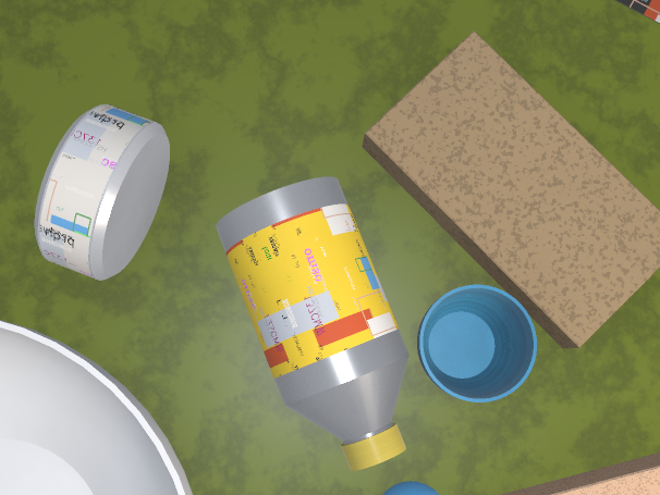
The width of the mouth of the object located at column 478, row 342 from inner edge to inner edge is 0.054 meters.
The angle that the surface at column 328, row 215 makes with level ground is 37 deg.
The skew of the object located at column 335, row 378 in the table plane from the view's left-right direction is 68 deg.
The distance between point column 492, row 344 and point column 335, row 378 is 0.110 meters.
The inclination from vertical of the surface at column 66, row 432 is 59 deg.
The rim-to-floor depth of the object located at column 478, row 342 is 0.045 meters.
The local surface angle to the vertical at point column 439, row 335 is 90 deg.
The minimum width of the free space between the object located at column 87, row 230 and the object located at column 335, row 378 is 0.040 meters.
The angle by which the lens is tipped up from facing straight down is 8 deg.
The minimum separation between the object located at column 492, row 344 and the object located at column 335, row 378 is 0.005 meters.
